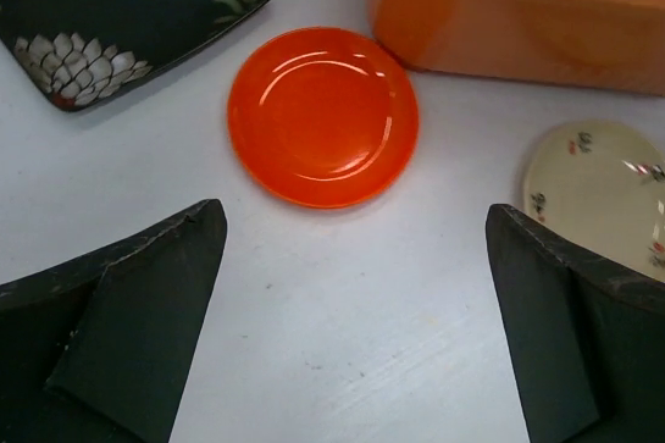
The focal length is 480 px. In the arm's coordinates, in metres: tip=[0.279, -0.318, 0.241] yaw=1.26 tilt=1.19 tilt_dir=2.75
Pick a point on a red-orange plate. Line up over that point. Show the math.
Red-orange plate: at (323, 105)
Going straight down, the gripper lands at: (303, 268)
Error right in the picture ~ 0.010 m
Error up in the picture ~ 0.129 m
Picture right, in the arm's axes = (cos(yaw), sin(yaw)) = (cos(1.26), sin(1.26)) = (0.306, 0.952)
Picture up, in the arm's axes = (-sin(yaw), cos(yaw)) = (-0.952, 0.306)
Move = error right * picture right + error up * picture up = 0.010 * (0.306, 0.952) + 0.129 * (-0.952, 0.306) = (-0.120, 0.049) m
Goal = tip + move = (0.279, -0.318) + (-0.120, 0.049) = (0.159, -0.269) m
Length of the move = sqrt((-0.120)**2 + 0.049**2) = 0.130 m
Lined up already (within 0.02 m)? 0.130 >= 0.02, so no
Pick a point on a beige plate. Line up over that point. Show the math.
Beige plate: at (600, 186)
Going straight down, the gripper lands at: (303, 268)
Error right in the picture ~ 0.254 m
Error up in the picture ~ 0.073 m
Picture right, in the arm's axes = (cos(yaw), sin(yaw)) = (cos(1.26), sin(1.26)) = (0.306, 0.952)
Picture up, in the arm's axes = (-sin(yaw), cos(yaw)) = (-0.952, 0.306)
Move = error right * picture right + error up * picture up = 0.254 * (0.306, 0.952) + 0.073 * (-0.952, 0.306) = (0.008, 0.264) m
Goal = tip + move = (0.279, -0.318) + (0.008, 0.264) = (0.287, -0.054) m
Length of the move = sqrt(0.008**2 + 0.264**2) = 0.264 m
Lined up already (within 0.02 m)? 0.264 >= 0.02, so no
